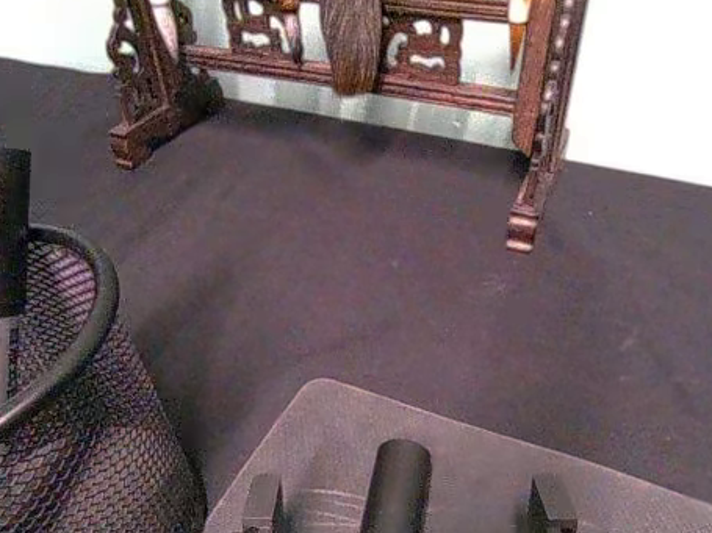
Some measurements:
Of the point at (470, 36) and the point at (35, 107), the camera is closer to the point at (470, 36).
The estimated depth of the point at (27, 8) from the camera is 524mm.
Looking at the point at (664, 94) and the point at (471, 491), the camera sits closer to the point at (471, 491).
